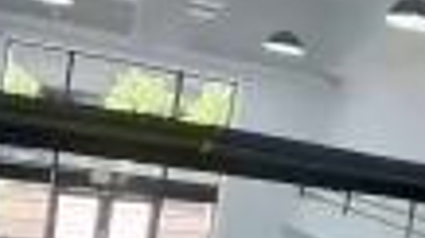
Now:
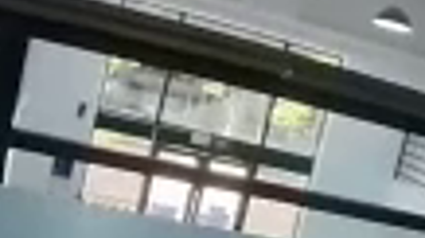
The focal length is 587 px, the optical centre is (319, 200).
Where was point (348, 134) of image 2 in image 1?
hidden
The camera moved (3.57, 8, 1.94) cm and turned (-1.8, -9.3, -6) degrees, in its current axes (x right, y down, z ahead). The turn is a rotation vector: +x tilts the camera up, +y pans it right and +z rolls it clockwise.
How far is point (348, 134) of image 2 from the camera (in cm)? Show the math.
Match in image 1: hidden, so can't triangulate
Depth: about 776.6 cm
